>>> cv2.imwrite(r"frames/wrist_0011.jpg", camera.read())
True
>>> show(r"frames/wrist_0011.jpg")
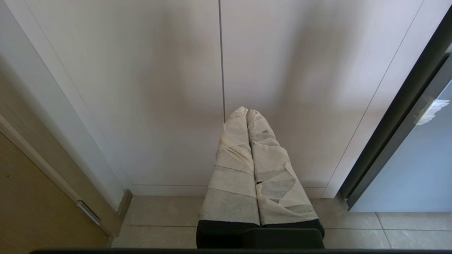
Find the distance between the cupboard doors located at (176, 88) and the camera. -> Approximately 68 centimeters.
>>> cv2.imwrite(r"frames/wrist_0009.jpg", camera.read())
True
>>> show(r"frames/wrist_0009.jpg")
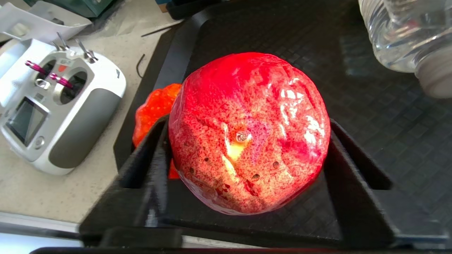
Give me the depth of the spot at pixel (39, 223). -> Approximately 27 centimeters.
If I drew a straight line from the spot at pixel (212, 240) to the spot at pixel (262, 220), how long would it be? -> Approximately 5 centimeters.
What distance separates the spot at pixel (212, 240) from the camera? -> Approximately 19 centimeters.
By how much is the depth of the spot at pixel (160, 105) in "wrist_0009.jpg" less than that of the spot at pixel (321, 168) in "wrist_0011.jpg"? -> 75 centimeters.
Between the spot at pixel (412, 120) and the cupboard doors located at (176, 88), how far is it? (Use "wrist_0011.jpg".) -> Approximately 70 centimeters.
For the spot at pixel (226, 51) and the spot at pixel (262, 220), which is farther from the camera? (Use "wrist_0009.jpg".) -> The spot at pixel (226, 51).
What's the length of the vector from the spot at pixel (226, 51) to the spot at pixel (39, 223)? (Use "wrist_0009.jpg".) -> Approximately 31 centimeters.
